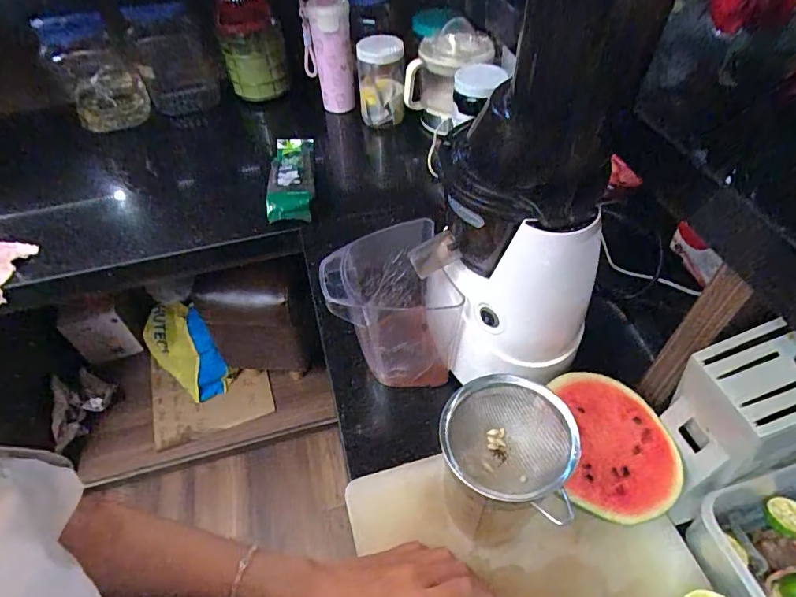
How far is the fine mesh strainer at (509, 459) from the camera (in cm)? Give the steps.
Edges: (509, 374), (509, 506)
True size ≈ 10.1 cm
Apparent size = 506 - 374 = 132 px
Focal length ≈ 480 px
Depth = focal length · true size / apparent size = 480 · 10.1 / 132 = 36.7 cm
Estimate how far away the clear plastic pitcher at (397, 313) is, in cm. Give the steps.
Edges: (384, 228), (434, 386)
True size ≈ 19.7 cm
Apparent size = √((434 - 384)² + (386 - 228)²) = 166 px
Depth = focal length · true size / apparent size = 480 · 19.7 / 166 = 57.0 cm
